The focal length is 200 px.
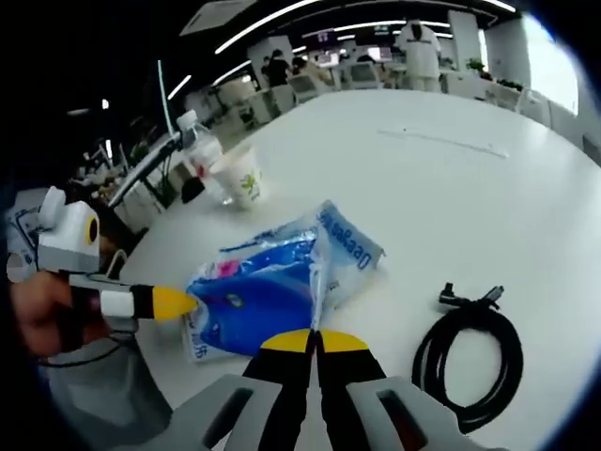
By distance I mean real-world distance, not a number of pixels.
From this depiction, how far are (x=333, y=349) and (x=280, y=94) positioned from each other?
354.3cm

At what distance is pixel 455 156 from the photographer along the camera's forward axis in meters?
0.251

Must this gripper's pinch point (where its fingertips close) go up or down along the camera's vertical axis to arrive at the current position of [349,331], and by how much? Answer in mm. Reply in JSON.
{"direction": "down", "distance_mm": 23}

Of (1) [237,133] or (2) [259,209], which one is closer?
(2) [259,209]

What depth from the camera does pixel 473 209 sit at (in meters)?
0.178

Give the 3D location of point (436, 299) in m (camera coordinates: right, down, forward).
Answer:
(0.106, 0.055, 0.137)

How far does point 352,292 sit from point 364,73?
2786mm

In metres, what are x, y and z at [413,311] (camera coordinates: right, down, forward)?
(0.085, 0.063, 0.138)

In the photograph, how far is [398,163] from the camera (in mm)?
273

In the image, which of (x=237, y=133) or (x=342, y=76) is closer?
(x=342, y=76)

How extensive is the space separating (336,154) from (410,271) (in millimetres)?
255

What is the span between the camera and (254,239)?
24.4 cm

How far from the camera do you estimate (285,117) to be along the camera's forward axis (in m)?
0.674

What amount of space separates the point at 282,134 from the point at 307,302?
20.28 inches

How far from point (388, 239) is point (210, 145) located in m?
0.285

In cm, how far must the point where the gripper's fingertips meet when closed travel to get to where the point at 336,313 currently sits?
3.5

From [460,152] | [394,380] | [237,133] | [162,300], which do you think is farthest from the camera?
[237,133]

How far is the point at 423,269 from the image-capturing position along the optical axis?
158mm

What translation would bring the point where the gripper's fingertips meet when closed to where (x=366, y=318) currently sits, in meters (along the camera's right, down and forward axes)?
(0.035, 0.013, 0.020)

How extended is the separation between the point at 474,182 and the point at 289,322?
0.292m

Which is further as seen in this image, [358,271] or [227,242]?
[227,242]

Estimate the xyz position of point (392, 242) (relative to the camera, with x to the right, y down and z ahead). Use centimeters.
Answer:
(8.2, 0.9, 18.8)

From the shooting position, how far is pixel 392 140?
330mm

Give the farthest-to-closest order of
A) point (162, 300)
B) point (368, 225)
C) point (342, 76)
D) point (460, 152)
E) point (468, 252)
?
point (342, 76)
point (460, 152)
point (368, 225)
point (468, 252)
point (162, 300)

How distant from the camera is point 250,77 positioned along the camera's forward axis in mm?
3238

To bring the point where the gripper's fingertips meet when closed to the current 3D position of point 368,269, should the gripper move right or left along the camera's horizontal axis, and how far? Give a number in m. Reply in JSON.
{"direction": "right", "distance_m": 0.037}

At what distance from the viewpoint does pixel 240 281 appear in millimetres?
143
